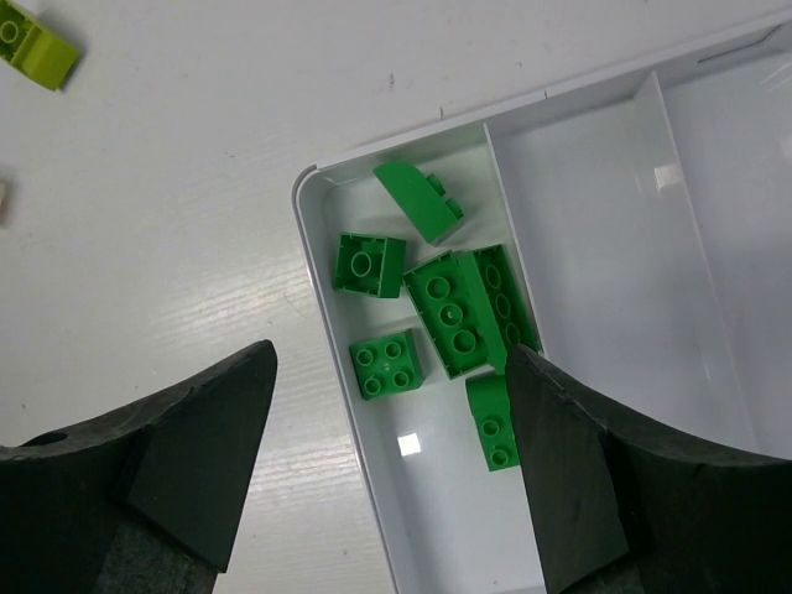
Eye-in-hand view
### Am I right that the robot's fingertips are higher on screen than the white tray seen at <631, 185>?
no

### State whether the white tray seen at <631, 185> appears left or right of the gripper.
right

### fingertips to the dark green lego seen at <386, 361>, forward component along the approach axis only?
5.8 centimeters

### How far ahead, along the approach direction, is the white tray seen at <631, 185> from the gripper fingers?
12.7 centimeters

